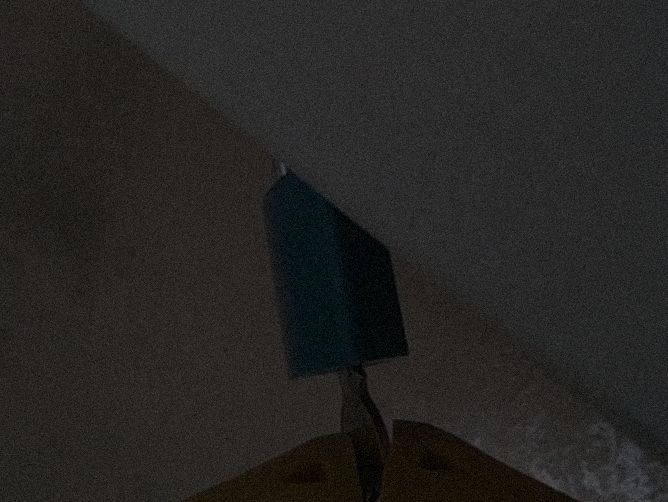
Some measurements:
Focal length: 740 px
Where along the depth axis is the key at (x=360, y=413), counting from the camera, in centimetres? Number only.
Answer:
9.3
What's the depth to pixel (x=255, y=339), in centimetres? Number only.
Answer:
18.8
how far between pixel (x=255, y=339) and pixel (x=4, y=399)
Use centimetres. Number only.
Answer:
16.6
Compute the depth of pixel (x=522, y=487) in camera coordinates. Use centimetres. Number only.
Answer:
7.7
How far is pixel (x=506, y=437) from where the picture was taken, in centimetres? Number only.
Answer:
13.5
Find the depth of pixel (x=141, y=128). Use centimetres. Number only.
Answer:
22.8
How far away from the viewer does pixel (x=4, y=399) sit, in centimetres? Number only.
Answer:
30.5
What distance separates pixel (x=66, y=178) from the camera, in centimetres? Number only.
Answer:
26.6
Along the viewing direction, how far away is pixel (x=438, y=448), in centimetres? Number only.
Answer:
8.8
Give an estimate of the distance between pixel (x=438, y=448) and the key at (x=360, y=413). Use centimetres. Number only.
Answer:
1.1
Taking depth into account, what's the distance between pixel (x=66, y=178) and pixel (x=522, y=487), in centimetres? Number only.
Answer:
22.7
